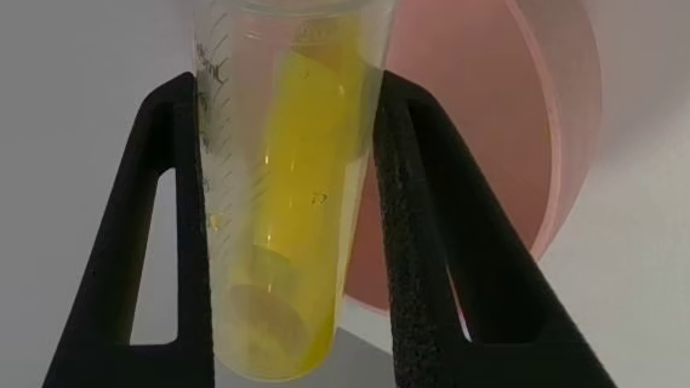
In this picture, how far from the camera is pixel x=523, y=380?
Around 78 millimetres

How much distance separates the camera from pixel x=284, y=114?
Around 113 millimetres

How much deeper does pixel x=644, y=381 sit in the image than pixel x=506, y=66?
Around 42 millimetres

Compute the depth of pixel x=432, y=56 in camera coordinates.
Around 303 millimetres

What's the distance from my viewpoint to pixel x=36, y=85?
Around 311 millimetres

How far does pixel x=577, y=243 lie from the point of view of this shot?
Around 315 millimetres

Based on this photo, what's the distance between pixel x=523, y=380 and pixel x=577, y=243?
Around 246 millimetres

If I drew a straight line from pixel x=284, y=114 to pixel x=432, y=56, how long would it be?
Around 199 millimetres

